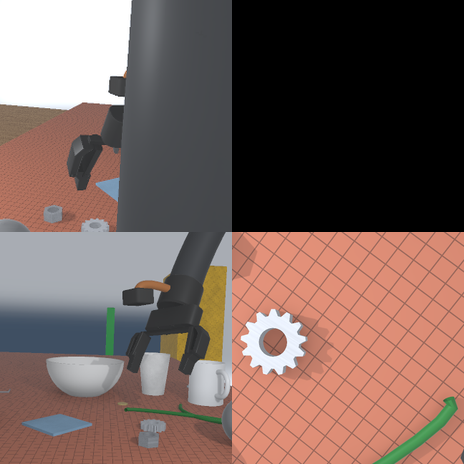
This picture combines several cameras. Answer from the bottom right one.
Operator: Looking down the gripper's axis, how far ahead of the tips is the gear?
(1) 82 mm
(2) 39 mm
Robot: (1) 82 mm
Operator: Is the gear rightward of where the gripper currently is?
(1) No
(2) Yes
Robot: (1) No
